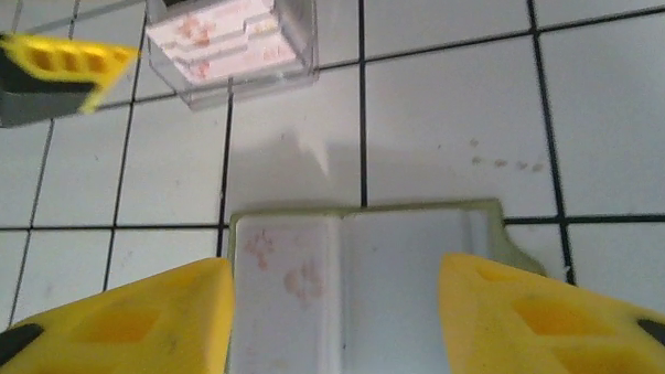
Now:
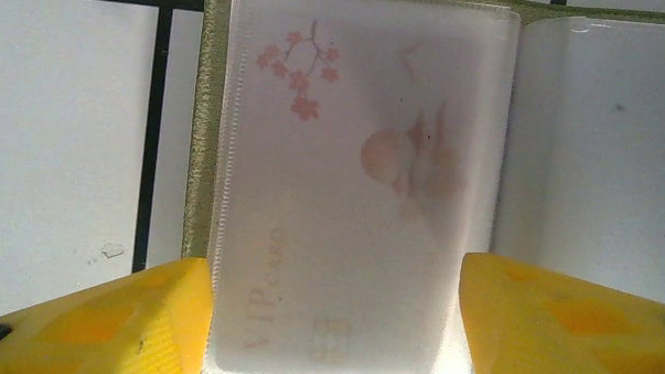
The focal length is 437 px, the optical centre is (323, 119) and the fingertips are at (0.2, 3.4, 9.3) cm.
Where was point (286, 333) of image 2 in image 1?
[262, 371]
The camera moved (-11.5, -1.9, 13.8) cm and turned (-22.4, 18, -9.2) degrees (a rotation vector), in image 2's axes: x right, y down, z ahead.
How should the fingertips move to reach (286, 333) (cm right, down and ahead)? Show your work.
In image 1: (262, 371)
Lens distortion: small
Corrected for the turn = (262, 371) rotated by (22.4, -18, 9.2) degrees = (101, 168)
Disparity in x = 101 − 286 = -185 px
Pixels from centre = 101 − 323 = -222 px
Depth = (focal length × move right − pixels from centre × move ahead) ÷ disparity = (437 × (-11.5) − (-222) × 13.8) ÷ (-185) = (-5025.5 − (-3063.6)) ÷ (-185) = -1961.9 ÷ (-185) = 10.6 cm
Right of the camera = (x − centre x) × depth ÷ focal length = (286 − 323) × 10.6 ÷ 437 = -0.9 cm
Down from the camera = (y − centre y) × depth ÷ focal length = (333 − 119) × 10.6 ÷ 437 = 5.2 cm
From the fingertips = (right, down, depth) − fingertips = (-0.9, 5.2, 10.6) − (0.2, 3.4, 9.3) = (-1.1, 1.8, 1.3) cm
Between the fingers? no
